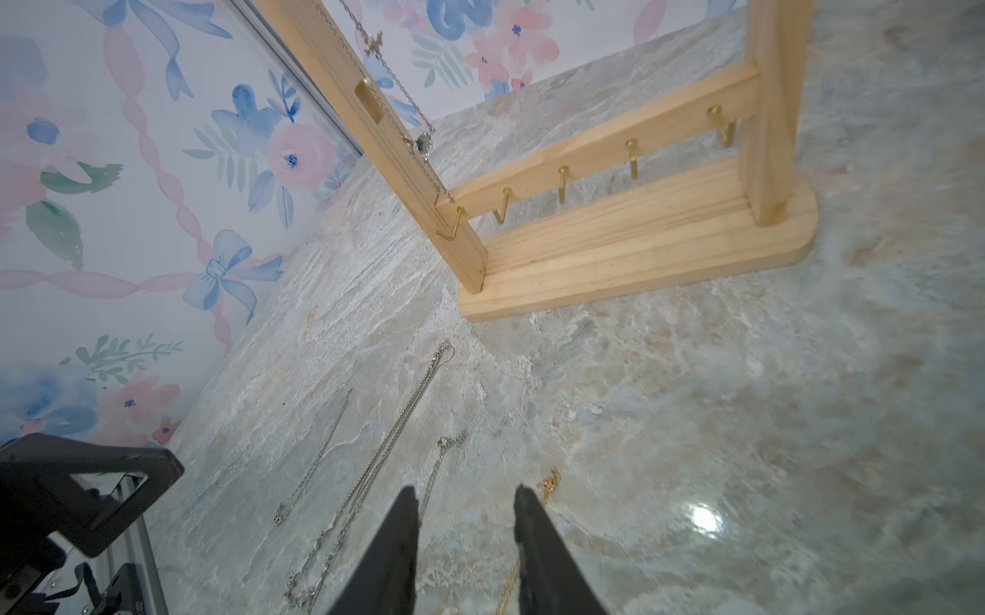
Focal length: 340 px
how far ahead of the gripper tips is the jewelry display stand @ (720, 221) along its axis
Answer in cm. Format: JSON
=> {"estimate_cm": 16.7}
How far is the jewelry display stand laterally from where the fingertips are? Answer in cm. Format: JSON Use signs: + is right.
=> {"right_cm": 16.4}
What is the vertical displacement of the jewelry display stand from the gripper axis in the gripper's own frame? Answer in cm. Format: JSON Use signs: + is up.
=> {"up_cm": 3.4}
